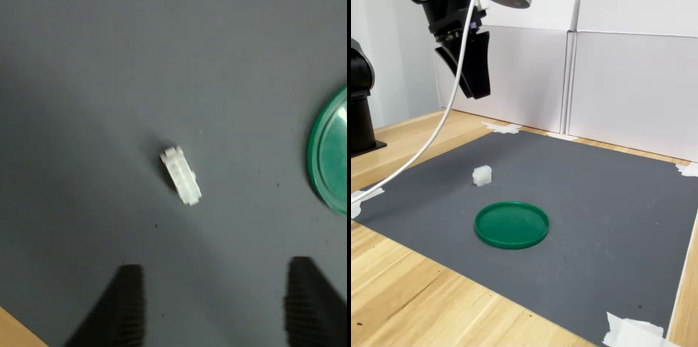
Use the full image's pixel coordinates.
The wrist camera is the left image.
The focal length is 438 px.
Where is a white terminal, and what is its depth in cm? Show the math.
Location: (180, 175)
Edges: (168, 147), (196, 203)
Size in pixels = sqrt((196 - 168)^2 + (203 - 147)^2) = 63 px
Actual size ≈ 3.3 cm
Depth = focal length * actual size / size in pixels = 438 * 3.3 / 63 = 22.9 cm
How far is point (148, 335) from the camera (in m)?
0.261
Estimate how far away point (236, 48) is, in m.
0.230
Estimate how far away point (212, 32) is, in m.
0.226
